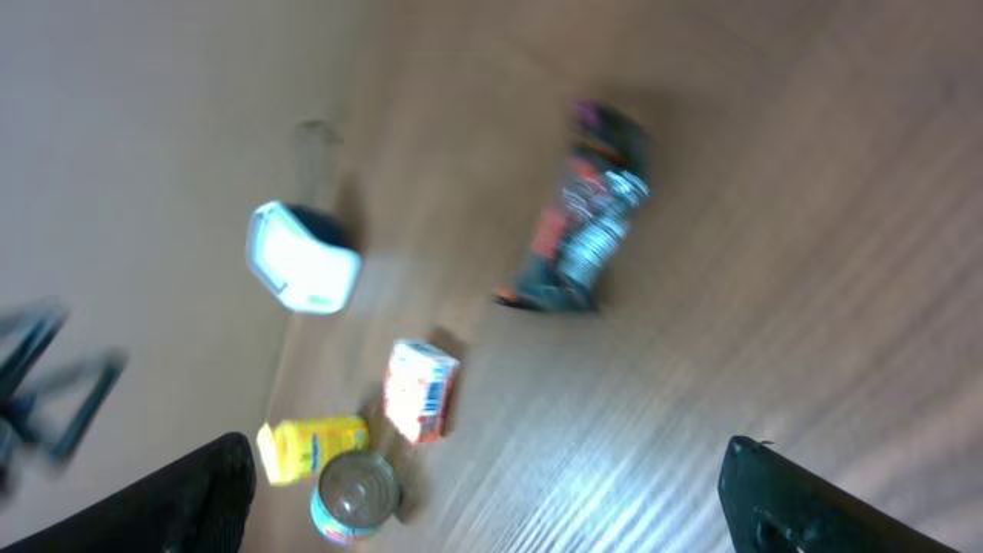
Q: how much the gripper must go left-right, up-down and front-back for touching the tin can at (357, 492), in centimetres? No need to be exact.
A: 12 left / 29 down / 25 forward
